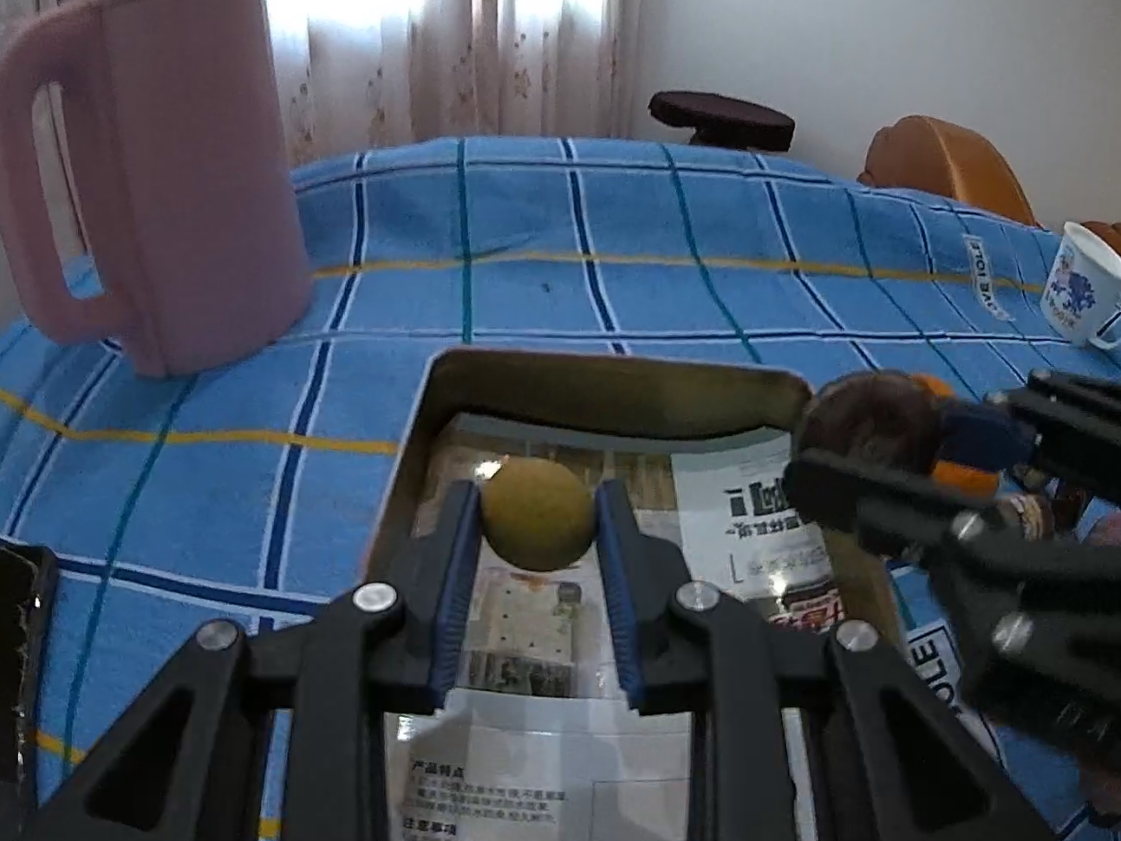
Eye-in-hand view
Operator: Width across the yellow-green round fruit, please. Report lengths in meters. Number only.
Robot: 0.024
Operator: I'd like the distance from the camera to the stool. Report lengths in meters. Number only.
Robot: 1.778
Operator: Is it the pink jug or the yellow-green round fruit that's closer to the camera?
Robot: yellow-green round fruit
